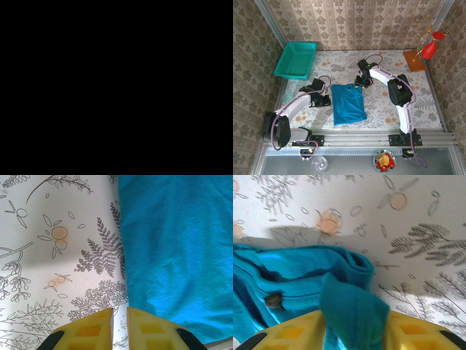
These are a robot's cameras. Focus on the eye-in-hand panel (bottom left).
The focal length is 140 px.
Query: how much do i slide the jaws over and up or down so they're lined up on the t-shirt at (174, 248)
Don't use digits.
Result: right: six centimetres; up: two centimetres
Query: Forward distance along the gripper's pointing direction, fingertips to the t-shirt at (174, 248)? Don't use digits.
Result: seven centimetres
